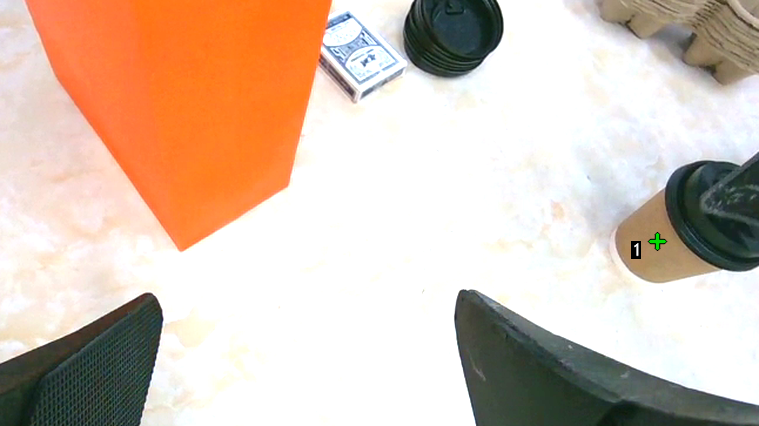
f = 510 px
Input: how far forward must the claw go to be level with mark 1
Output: Around 7.2 inches.
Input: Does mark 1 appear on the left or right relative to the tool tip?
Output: Right.
